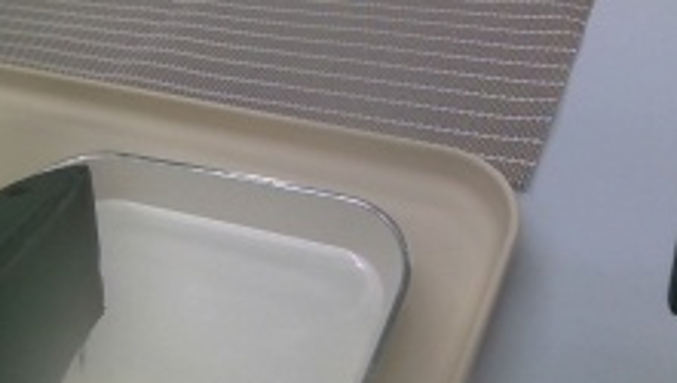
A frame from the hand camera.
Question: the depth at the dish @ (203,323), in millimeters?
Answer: 209 mm

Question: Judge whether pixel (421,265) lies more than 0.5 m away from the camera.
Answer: no

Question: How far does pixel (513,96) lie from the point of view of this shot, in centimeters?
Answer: 27 cm

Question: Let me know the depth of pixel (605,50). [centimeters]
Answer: 28 cm

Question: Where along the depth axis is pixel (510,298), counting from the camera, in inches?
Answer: 8 in

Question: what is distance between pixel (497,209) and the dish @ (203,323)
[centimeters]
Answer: 10 cm

